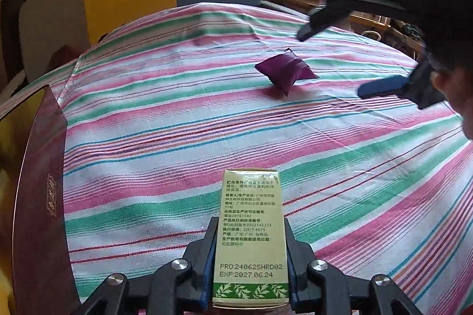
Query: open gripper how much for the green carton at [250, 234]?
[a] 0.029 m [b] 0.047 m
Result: [a]
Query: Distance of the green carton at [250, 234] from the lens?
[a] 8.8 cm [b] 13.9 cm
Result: [a]
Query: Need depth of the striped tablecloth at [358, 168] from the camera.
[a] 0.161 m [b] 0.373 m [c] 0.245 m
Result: [a]
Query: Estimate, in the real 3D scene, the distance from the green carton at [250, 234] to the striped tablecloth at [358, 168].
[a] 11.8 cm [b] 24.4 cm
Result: [a]
